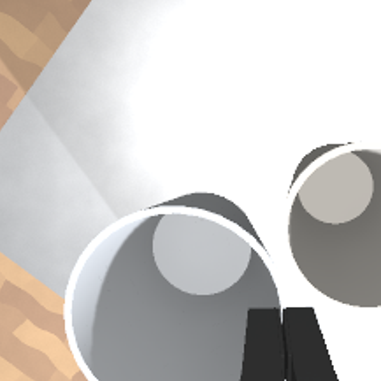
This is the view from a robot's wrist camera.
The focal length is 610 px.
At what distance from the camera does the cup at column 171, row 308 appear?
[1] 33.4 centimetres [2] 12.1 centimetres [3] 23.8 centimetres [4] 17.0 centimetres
[1]
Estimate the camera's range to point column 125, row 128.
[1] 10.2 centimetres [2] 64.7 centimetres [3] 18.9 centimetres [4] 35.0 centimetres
[4]
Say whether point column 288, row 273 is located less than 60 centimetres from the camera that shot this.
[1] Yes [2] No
[1]
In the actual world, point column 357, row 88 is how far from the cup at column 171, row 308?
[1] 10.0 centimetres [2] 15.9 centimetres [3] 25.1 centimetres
[2]
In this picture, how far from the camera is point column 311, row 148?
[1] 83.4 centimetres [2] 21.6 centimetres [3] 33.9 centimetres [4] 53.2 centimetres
[3]
